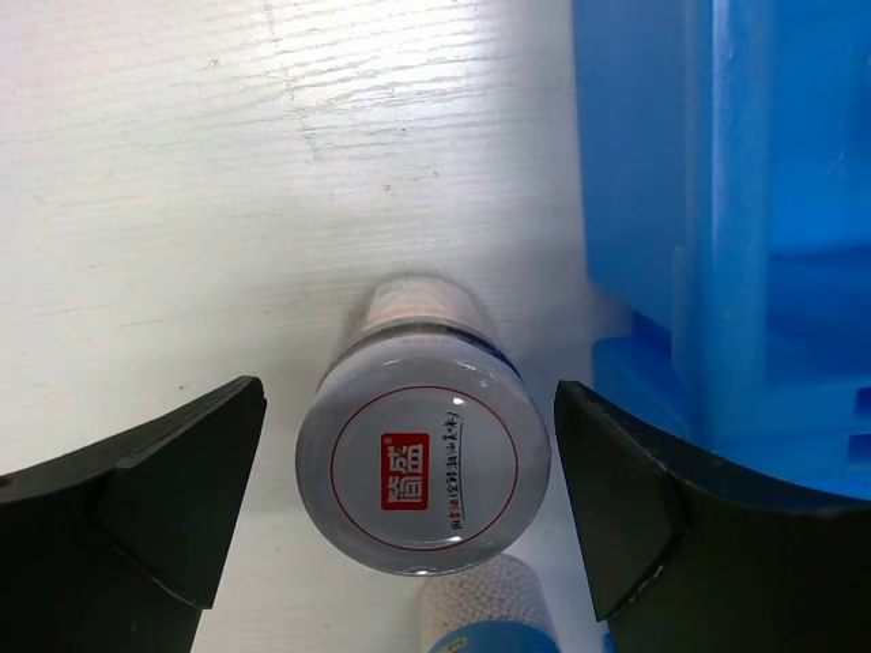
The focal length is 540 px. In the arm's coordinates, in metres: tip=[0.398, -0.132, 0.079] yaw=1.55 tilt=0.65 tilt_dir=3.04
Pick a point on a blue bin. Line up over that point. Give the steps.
Blue bin: pixel (724, 112)
Where the gripper would land: (406, 391)
Gap right in the picture ~ 0.055 m
Gap up in the picture ~ 0.066 m
Picture right, in the arm's axes = (cos(yaw), sin(yaw)) = (cos(1.55), sin(1.55)) = (0.021, 1.000)
Picture up, in the arm's axes = (-sin(yaw), cos(yaw)) = (-1.000, 0.021)
Move = gap right * picture right + gap up * picture up = 0.055 * (0.021, 1.000) + 0.066 * (-1.000, 0.021) = (-0.065, 0.056) m
New position = tip + move = (0.398, -0.132) + (-0.065, 0.056) = (0.333, -0.076) m
Distance to move = sqrt((-0.065)**2 + 0.056**2) = 0.086 m
Lined up already (within 0.02 m)? 0.086 >= 0.02, so no
